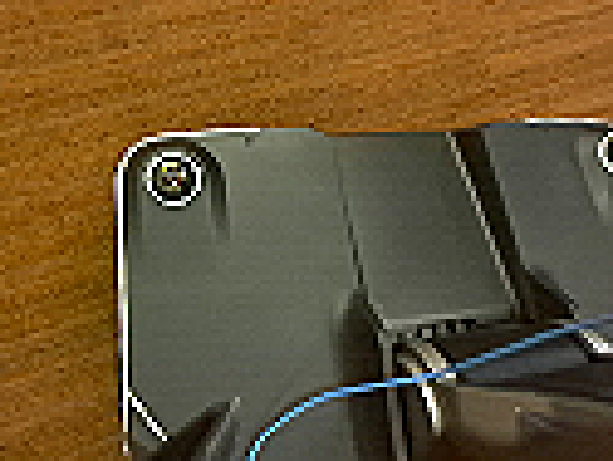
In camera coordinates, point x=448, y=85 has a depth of 68 centimetres.
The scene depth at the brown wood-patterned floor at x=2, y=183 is 65 centimetres.
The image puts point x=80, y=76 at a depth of 62 centimetres.
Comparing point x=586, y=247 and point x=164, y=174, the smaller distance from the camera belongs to point x=164, y=174.
